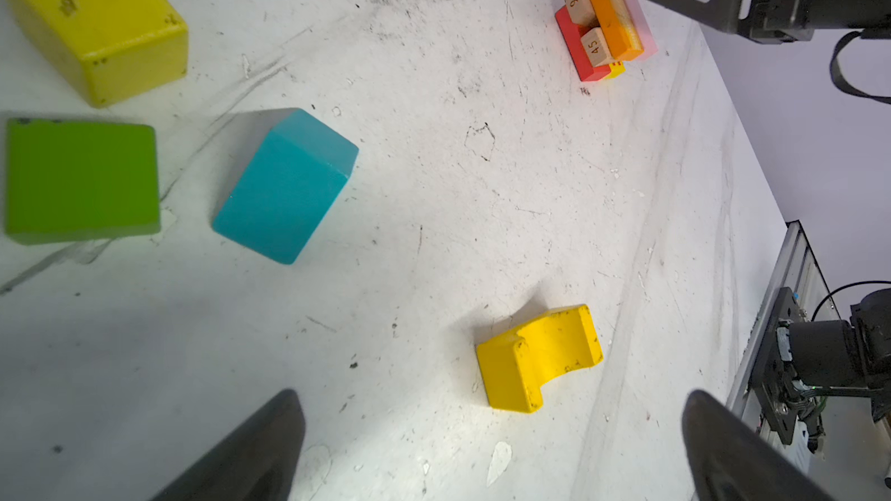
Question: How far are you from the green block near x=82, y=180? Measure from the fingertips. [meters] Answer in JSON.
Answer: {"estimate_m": 0.129}

